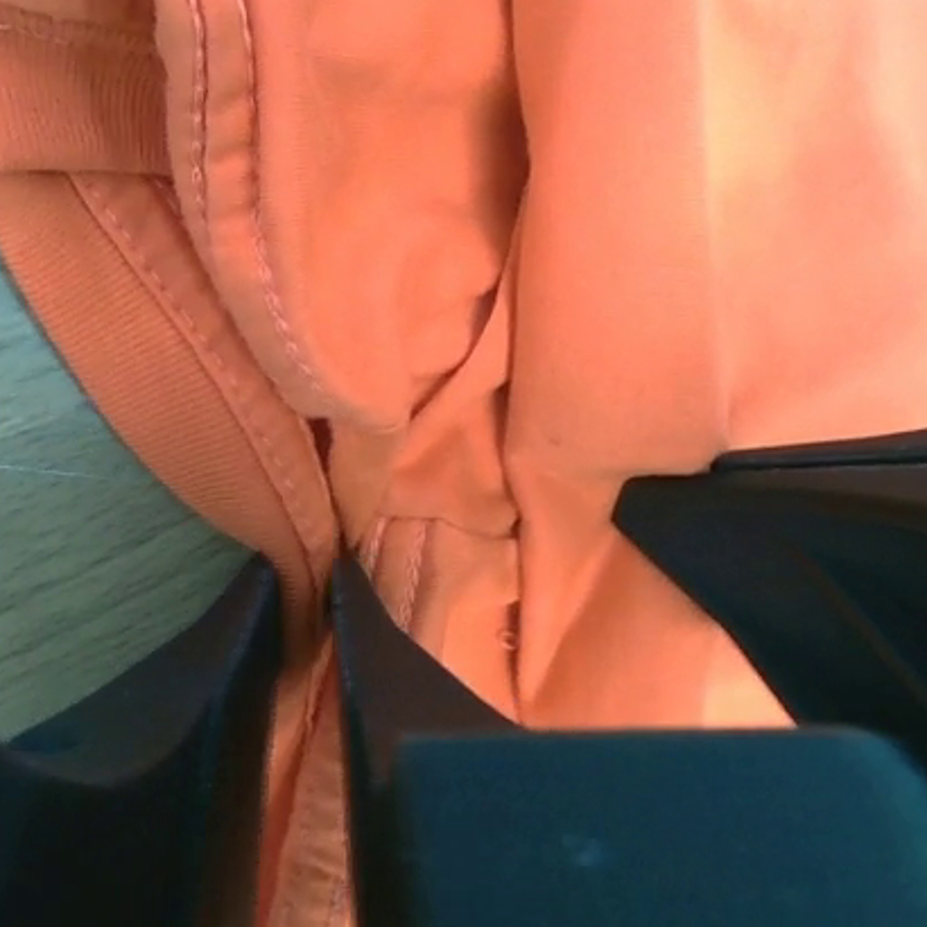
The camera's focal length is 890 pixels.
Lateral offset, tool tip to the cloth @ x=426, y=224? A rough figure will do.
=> Right 20 millimeters.
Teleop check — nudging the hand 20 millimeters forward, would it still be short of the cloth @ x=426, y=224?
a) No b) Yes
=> b) Yes
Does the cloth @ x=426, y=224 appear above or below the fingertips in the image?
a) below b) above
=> b) above
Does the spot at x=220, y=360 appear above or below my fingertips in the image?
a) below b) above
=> b) above
